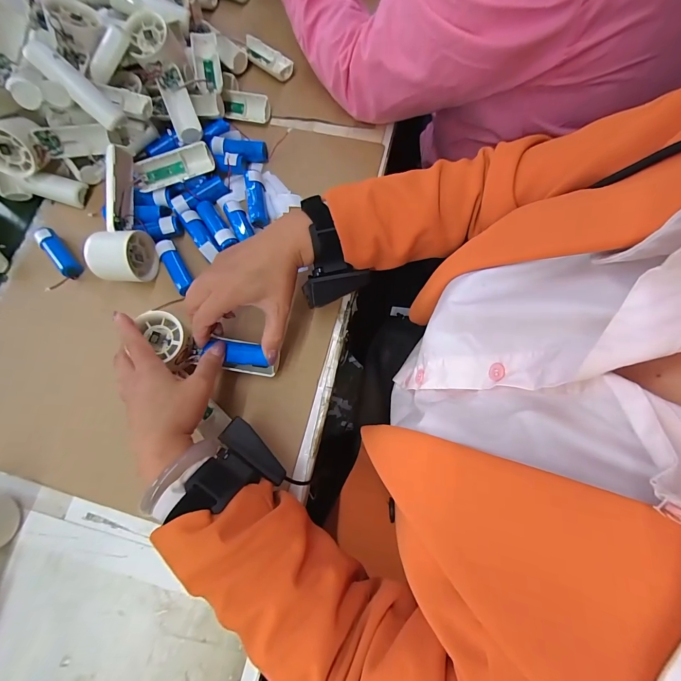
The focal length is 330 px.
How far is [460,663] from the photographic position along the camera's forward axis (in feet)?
0.52

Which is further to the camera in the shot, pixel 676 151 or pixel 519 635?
pixel 676 151

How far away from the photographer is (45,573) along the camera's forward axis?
0.34 m

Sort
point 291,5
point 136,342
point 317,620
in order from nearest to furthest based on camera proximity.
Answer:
point 317,620, point 136,342, point 291,5

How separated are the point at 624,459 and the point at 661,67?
1.254 ft

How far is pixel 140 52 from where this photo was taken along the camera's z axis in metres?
0.41

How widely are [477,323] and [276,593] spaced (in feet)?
0.73

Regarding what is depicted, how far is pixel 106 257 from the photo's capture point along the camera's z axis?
37.9 centimetres

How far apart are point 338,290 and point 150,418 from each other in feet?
0.68

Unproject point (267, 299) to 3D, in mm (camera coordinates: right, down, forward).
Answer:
(-70, -39, 319)

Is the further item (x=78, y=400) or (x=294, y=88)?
(x=294, y=88)

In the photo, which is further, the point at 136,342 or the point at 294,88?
the point at 294,88

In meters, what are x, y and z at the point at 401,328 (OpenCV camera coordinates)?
(0.085, -0.017, 0.464)

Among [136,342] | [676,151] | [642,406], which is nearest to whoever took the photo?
[642,406]

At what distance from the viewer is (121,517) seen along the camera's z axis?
0.35 metres

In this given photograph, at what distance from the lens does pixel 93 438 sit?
14.81 inches

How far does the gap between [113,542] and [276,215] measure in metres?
0.40

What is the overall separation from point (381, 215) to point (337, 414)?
2.726 ft

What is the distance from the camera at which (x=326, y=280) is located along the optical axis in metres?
0.34

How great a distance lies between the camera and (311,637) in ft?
0.69

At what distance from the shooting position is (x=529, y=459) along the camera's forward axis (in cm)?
17.0

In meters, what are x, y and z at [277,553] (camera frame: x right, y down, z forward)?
(-0.045, 0.151, 0.238)

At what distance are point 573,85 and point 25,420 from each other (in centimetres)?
66.3
